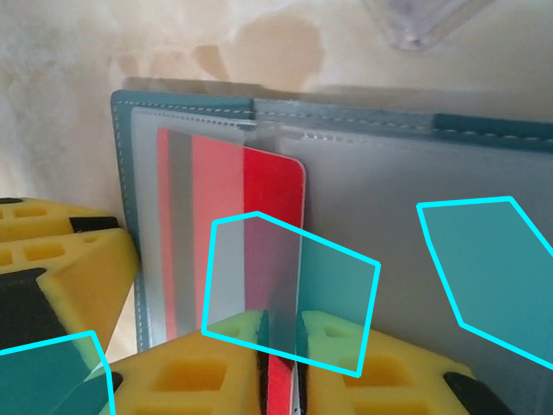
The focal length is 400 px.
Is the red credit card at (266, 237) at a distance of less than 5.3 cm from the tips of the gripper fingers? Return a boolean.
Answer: true
